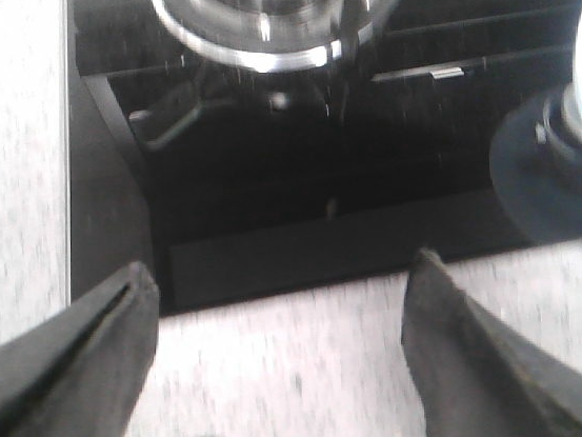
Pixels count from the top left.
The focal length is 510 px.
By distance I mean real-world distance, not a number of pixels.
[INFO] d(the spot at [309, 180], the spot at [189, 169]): 7.2cm
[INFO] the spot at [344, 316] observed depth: 27.4cm
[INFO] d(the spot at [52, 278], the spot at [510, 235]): 25.3cm
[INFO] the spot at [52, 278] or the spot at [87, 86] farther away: the spot at [87, 86]
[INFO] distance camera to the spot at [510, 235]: 29.2cm
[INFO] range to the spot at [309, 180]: 30.4cm
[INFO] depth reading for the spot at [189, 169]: 30.6cm
